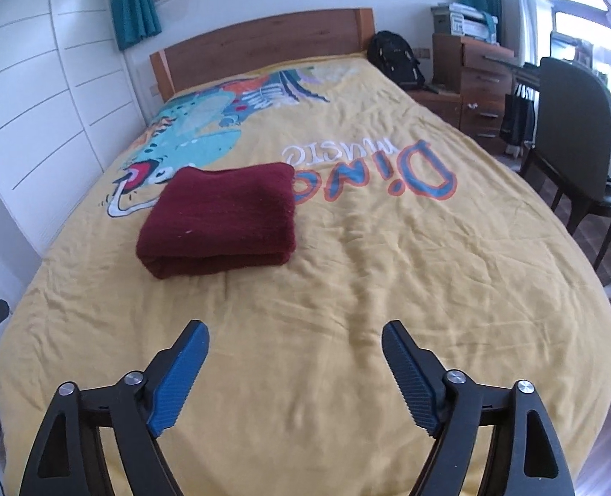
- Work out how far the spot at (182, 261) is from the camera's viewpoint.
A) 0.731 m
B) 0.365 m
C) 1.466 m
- B
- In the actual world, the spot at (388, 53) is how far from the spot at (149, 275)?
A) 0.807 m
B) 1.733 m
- B
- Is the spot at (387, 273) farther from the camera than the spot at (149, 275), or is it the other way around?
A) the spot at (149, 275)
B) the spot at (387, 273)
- A
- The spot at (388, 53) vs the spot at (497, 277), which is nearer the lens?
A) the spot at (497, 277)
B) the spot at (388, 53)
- A
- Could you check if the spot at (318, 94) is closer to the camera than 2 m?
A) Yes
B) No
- A
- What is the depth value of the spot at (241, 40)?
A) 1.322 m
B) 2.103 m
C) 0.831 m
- A
